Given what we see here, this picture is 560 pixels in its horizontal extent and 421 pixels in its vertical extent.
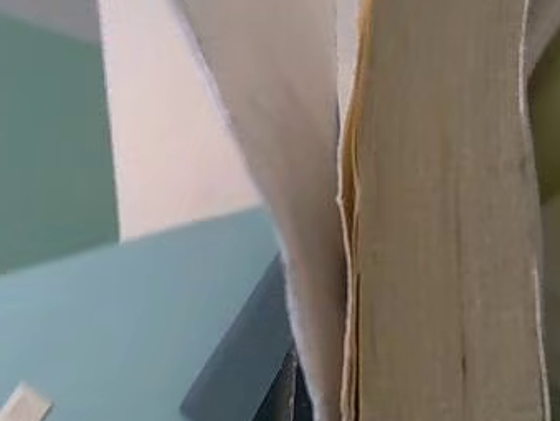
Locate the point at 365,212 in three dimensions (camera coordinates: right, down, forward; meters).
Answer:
(0.008, 0.000, 0.063)

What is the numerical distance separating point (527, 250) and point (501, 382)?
1.3 cm

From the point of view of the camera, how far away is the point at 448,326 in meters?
0.06

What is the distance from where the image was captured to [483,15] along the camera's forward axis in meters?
0.07

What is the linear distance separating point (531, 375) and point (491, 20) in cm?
3.5

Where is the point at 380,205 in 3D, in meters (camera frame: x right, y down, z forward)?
(0.010, 0.000, 0.063)

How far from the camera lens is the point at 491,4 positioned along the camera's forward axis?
67mm

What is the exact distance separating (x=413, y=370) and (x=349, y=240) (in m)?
0.01

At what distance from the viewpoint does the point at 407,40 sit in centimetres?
6.6

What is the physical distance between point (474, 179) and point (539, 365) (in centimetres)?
1.9

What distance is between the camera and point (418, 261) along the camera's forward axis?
2.46 inches

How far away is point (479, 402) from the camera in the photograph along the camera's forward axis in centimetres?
6.0

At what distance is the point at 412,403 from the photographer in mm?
61

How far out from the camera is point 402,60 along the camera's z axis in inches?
2.59

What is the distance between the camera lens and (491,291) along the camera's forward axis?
0.06 m

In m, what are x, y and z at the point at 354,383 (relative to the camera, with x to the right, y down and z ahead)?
(0.007, 0.016, 0.062)
